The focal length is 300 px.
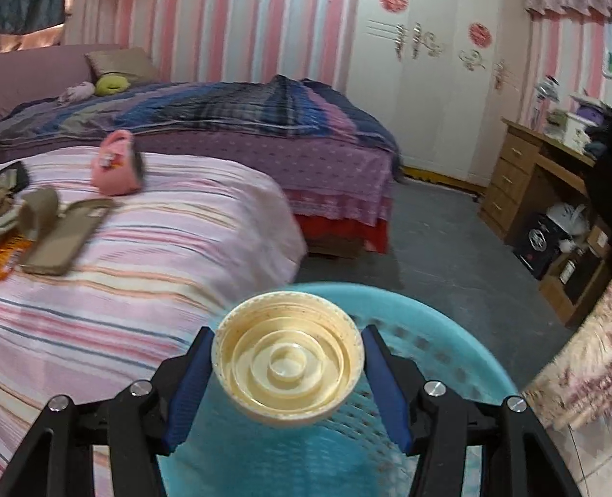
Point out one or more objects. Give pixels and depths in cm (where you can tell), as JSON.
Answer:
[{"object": "desk", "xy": [542, 177]}, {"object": "cream round plastic lid", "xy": [288, 370], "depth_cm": 11.4}, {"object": "bed", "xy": [189, 123], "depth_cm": 82.0}, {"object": "light blue basket", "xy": [446, 336], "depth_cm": 22.1}]

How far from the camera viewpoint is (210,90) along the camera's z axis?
4.544 ft

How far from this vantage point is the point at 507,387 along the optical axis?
16.7 cm

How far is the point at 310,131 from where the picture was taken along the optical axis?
2.757 ft

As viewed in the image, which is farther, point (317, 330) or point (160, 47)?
point (160, 47)

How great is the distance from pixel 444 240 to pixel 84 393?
158.8 centimetres

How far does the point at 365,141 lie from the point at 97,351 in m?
0.863

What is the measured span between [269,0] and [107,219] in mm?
2762

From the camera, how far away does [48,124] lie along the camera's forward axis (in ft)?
2.710

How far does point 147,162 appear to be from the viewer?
1.403 feet

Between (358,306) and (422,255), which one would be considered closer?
(358,306)

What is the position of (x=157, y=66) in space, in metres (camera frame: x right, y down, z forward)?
(-1.413, -1.800, 2.257)

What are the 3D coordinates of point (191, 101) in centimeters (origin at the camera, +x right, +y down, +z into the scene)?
(-41.7, -54.8, 95.5)

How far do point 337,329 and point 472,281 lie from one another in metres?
1.276

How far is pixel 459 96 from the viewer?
1.901m

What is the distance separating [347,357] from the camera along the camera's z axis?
0.364ft

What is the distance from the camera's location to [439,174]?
2.264 meters

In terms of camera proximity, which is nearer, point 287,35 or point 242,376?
point 242,376
